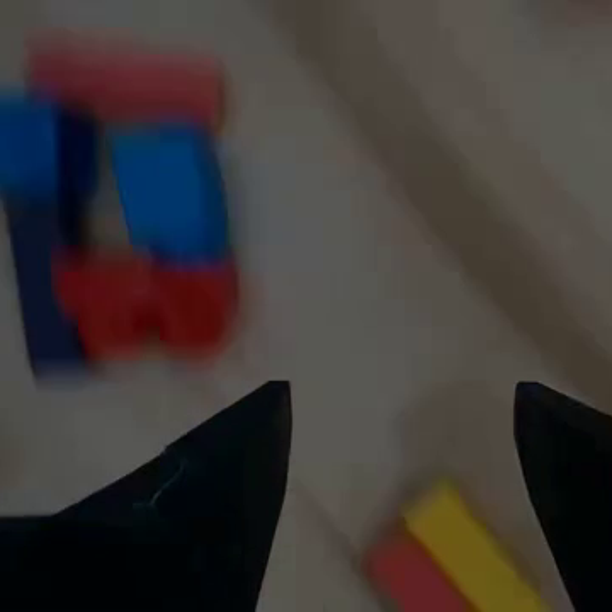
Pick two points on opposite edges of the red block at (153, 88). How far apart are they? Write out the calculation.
True span ≈ 7.7 cm
Edge pixels: (28, 68), (222, 100)
Span in the image = √((222 - 28)² + (100 - 68)²) = 197 px
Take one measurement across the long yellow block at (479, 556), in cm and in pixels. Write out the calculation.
True span ≈ 2.5 cm
Edge pixels: (451, 578), (497, 543)
Span in the image = √((497 - 451)² + (578 - 543)²) = 58 px
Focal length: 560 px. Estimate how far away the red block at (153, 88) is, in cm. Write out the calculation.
Distance from the camera = focal length × true span / span in the image = 560 × 7.7 / 197 = 21.9 cm
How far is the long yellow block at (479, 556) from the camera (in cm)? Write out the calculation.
Distance from the camera = focal length × true span / span in the image = 560 × 2.5 / 58 = 24.1 cm
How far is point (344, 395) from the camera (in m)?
0.242
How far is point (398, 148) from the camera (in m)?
0.232
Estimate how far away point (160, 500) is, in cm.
6.1
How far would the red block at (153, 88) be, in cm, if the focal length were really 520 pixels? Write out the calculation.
Distance from the camera = focal length × true span / span in the image = 520 × 7.7 / 197 = 20.3 cm
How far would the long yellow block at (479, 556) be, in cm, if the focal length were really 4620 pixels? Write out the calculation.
Distance from the camera = focal length × true span / span in the image = 4620 × 2.5 / 58 = 199.1 cm
